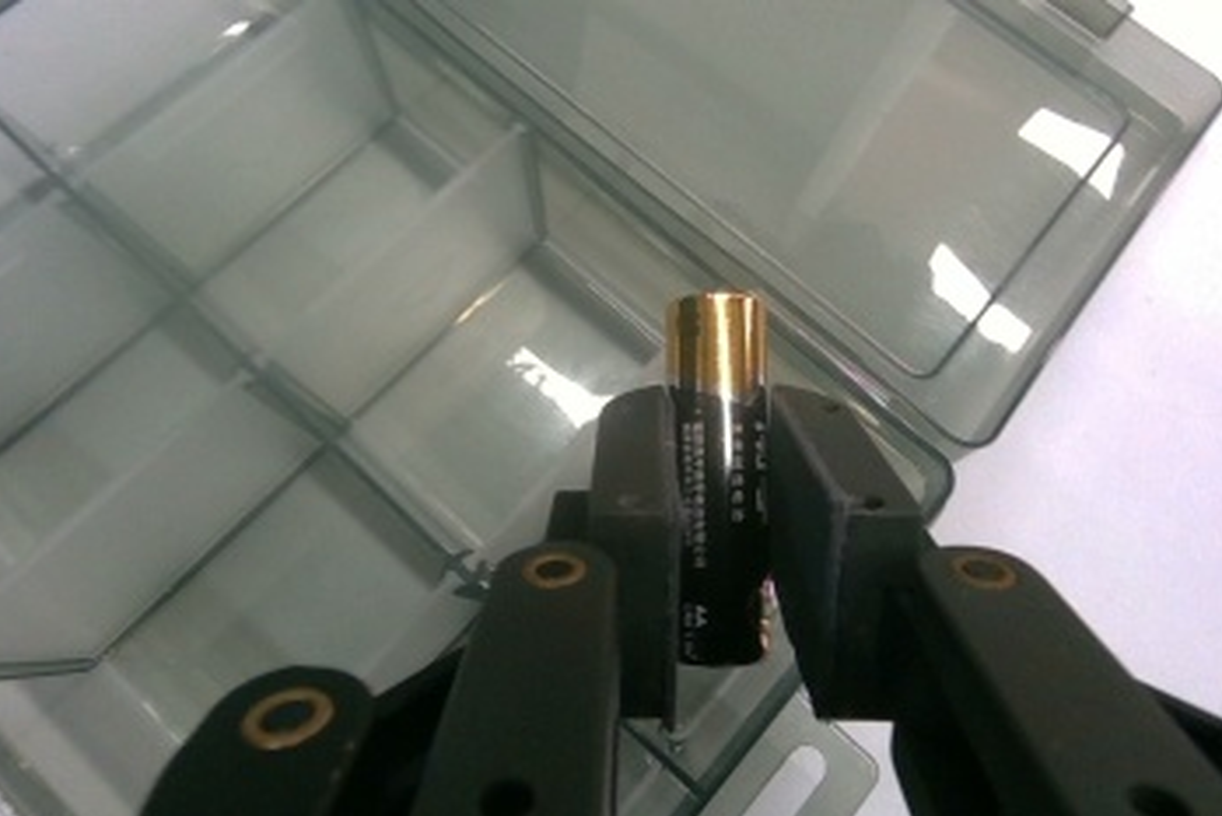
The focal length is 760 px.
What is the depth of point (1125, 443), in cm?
17.1
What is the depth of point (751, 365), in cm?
9.6
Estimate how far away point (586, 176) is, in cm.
15.8
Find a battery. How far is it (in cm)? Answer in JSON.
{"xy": [716, 320], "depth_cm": 9.5}
